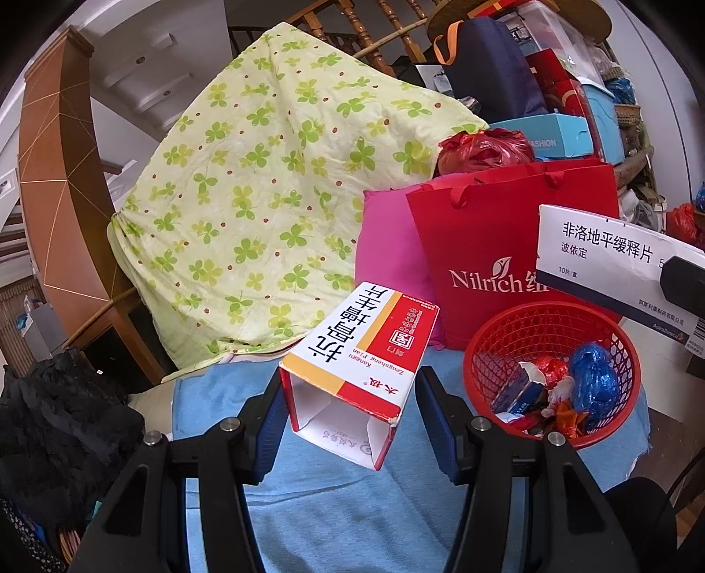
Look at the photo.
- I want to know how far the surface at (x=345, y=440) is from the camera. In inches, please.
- 4.1 inches
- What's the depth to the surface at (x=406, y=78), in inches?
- 42.6 inches
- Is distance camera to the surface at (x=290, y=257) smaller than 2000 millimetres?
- Yes
